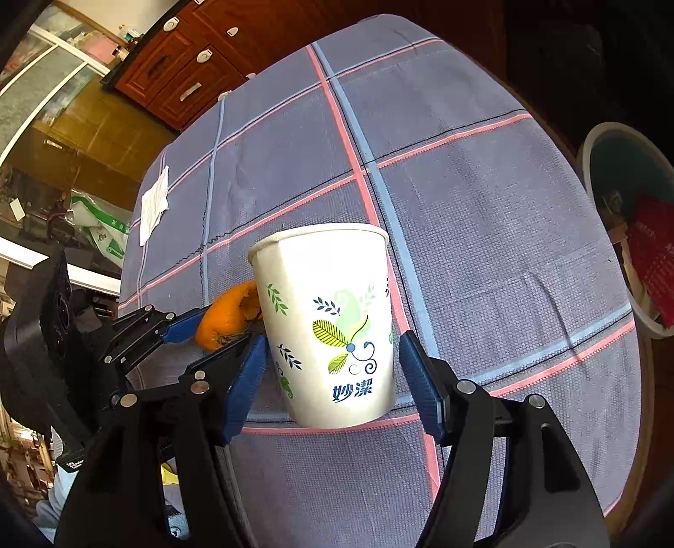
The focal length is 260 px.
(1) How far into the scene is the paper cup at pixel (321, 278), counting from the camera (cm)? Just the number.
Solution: 9.8
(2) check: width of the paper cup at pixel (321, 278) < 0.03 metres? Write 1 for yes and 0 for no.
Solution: 0
